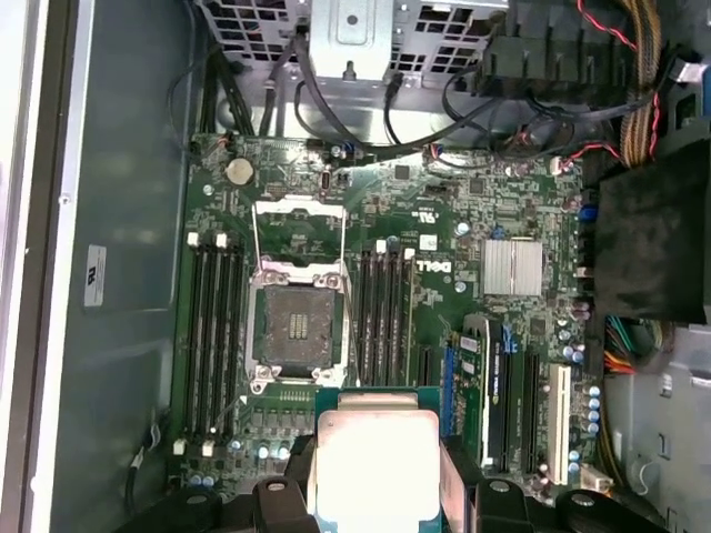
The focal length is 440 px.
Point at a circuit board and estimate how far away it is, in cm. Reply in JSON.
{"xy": [448, 272], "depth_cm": 33.7}
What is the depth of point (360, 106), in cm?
35.5
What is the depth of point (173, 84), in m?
0.299
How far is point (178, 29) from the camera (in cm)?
30.6
